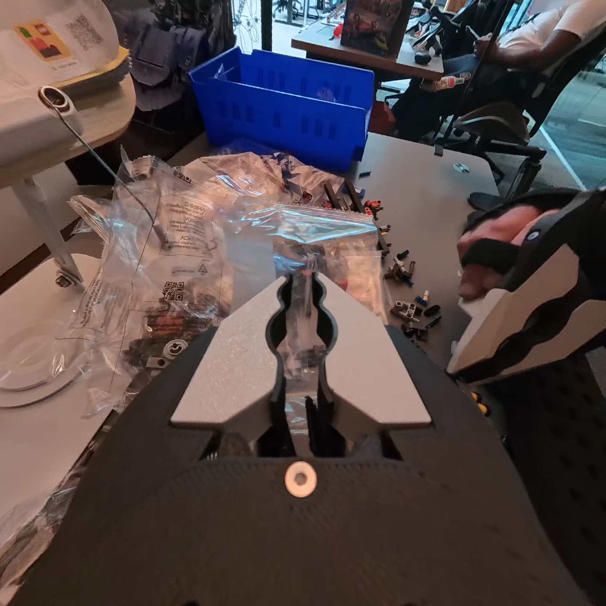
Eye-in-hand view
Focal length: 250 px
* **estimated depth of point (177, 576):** 3.8 centimeters.
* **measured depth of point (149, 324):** 23.0 centimeters.
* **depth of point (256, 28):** 340.6 centimeters.
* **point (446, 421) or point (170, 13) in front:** Point (446, 421).
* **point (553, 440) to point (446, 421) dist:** 23.6 centimeters.
